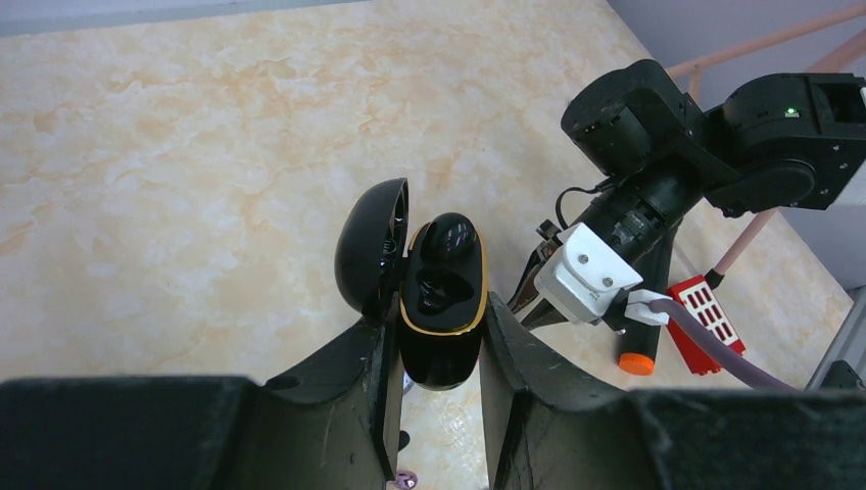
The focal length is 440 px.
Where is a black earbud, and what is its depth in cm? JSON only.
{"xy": [452, 237], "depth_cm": 11.9}
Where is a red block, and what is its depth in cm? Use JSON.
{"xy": [689, 293], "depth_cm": 50.1}
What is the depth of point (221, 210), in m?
0.371
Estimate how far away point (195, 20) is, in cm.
44.1
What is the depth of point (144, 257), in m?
0.333
